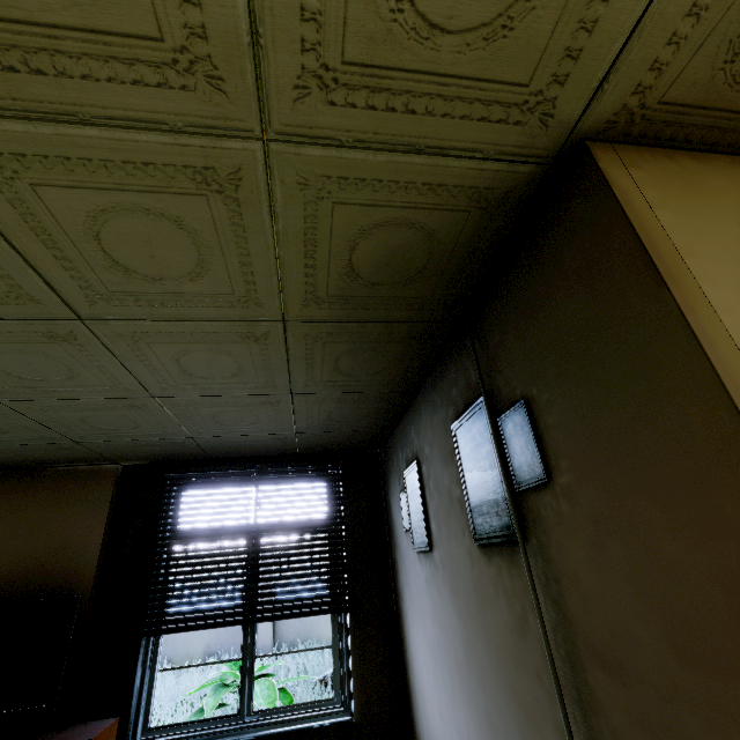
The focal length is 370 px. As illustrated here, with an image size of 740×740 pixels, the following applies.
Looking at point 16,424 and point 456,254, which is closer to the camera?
point 456,254

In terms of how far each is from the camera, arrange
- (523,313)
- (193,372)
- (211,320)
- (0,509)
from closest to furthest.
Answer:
(523,313) < (211,320) < (193,372) < (0,509)

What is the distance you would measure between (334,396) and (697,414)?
7.83ft

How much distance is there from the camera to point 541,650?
1.51m

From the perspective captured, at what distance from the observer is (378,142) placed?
121cm

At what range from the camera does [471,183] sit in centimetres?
137

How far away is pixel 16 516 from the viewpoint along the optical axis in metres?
3.78

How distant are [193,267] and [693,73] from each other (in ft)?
6.12

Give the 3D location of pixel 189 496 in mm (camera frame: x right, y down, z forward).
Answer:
(-2021, 1414, 4133)

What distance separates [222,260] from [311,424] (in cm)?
224

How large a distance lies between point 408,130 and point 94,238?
1250 mm

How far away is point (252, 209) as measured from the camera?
1.39 metres

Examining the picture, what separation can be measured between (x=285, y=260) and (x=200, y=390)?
4.96 feet

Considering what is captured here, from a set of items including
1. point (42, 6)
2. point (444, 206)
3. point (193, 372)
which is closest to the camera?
point (42, 6)

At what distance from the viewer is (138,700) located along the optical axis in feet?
11.0

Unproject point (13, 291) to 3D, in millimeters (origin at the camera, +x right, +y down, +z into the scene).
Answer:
(-1595, -349, 1654)

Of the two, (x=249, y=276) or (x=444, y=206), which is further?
(x=249, y=276)

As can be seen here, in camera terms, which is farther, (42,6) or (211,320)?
(211,320)

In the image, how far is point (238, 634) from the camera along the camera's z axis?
28.6ft

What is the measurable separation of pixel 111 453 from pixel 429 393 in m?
3.37

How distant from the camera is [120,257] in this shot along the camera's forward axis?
5.03 feet

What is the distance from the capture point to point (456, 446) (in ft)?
7.50

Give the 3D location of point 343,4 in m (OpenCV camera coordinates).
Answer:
(-0.06, -0.89, 0.90)
